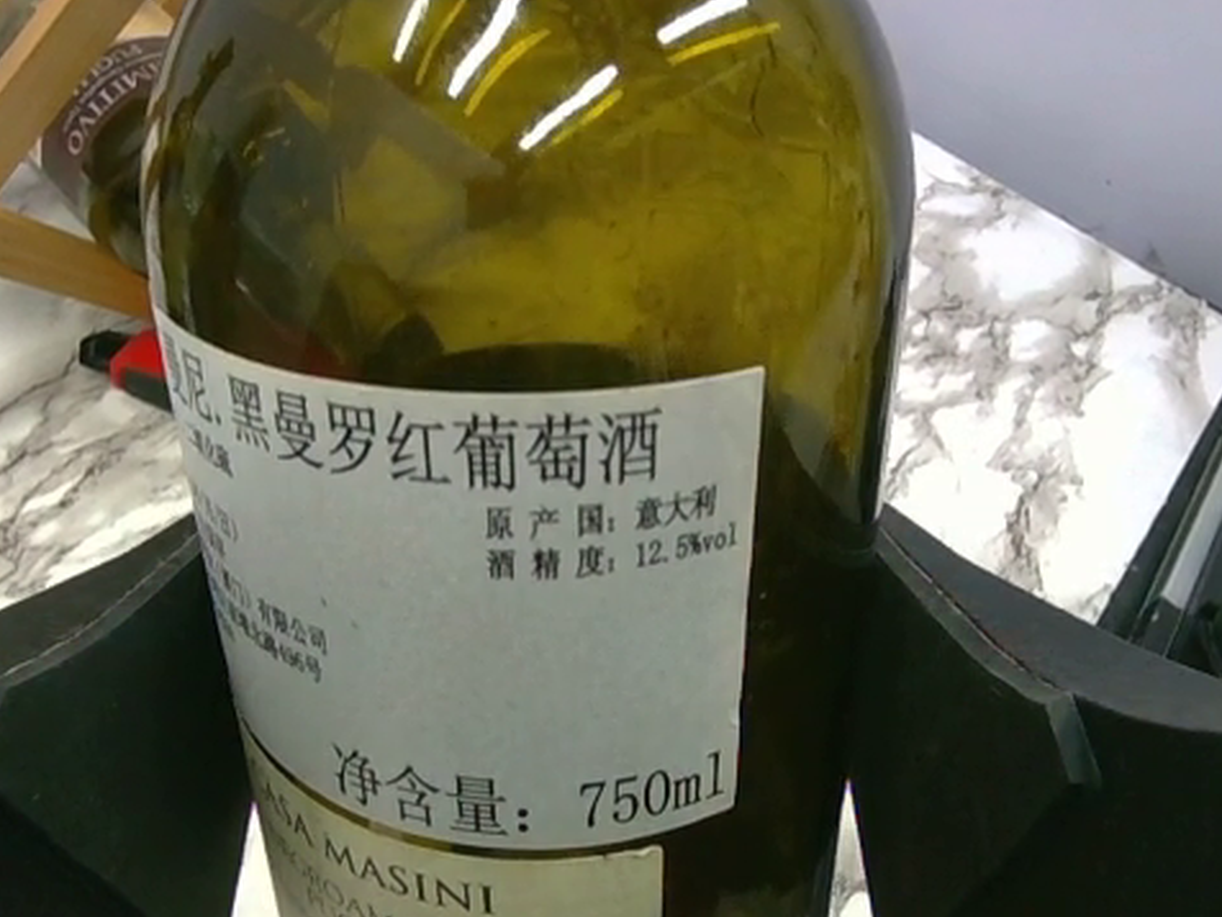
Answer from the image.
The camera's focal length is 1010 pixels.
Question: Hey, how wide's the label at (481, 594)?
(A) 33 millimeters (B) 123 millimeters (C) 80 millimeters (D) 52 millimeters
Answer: D

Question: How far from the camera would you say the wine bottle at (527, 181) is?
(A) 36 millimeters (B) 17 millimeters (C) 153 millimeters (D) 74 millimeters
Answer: D

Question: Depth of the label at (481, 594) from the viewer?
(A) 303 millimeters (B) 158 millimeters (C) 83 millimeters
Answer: C

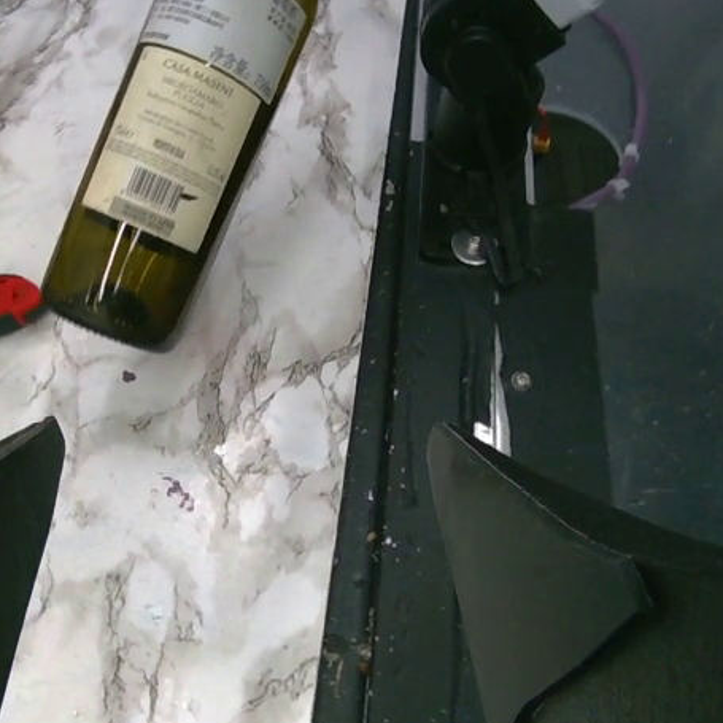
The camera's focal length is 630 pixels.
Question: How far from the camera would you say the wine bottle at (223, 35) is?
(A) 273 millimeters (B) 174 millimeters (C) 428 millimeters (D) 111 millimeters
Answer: A

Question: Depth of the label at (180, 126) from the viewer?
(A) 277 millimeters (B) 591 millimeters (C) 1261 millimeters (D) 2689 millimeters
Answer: A

